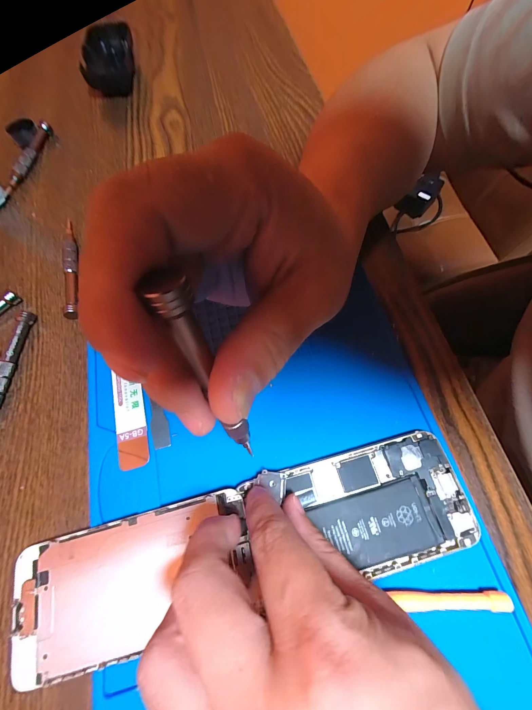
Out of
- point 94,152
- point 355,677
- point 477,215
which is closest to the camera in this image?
point 355,677

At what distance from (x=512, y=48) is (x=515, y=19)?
16mm

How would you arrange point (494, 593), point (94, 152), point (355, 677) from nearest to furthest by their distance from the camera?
point (355, 677), point (494, 593), point (94, 152)

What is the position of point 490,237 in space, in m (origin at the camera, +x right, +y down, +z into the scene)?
(0.519, -0.272, 0.630)

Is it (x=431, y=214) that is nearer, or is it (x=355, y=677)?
(x=355, y=677)

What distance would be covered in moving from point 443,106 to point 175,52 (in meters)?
0.37

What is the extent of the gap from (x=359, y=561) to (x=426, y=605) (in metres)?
0.04

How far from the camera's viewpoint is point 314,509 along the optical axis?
16.5 cm

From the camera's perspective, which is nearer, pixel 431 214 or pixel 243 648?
pixel 243 648

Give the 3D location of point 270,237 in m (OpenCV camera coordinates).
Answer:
(0.002, -0.038, 0.088)

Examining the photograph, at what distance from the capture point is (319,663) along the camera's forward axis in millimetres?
79

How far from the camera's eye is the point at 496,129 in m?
0.21

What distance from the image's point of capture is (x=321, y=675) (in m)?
0.08

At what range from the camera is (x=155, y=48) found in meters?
0.38

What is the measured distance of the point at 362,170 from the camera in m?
0.23

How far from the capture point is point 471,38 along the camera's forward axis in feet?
0.66

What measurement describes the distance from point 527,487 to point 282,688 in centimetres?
30.7

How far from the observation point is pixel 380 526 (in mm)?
161

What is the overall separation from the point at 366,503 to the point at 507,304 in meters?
0.48

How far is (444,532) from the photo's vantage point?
161 millimetres

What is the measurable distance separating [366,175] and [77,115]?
343 millimetres

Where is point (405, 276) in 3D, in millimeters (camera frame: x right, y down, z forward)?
(120, -67, 235)
